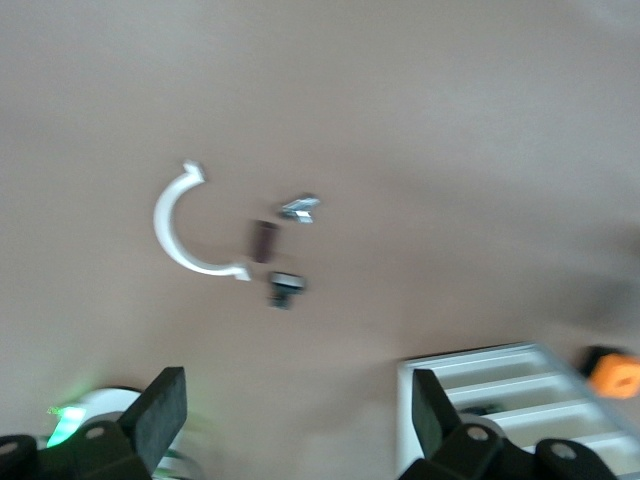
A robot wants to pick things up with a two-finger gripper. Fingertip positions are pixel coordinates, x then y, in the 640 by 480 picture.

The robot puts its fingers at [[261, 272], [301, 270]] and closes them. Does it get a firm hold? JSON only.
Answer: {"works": false, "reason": "slips"}

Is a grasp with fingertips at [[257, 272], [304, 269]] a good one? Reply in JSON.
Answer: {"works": false, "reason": "slips"}

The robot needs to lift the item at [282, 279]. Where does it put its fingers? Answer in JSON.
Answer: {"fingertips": [[264, 288], [310, 285]]}

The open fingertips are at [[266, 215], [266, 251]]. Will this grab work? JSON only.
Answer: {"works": false, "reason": "finger_hits_object"}

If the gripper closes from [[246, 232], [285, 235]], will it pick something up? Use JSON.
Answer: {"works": true}

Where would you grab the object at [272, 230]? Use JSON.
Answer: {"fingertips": [[249, 236], [280, 244]]}

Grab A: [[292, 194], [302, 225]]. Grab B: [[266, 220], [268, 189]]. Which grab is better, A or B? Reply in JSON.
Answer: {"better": "A", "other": "misses"}

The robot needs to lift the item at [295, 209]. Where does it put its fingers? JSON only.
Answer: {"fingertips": [[274, 211], [321, 202]]}

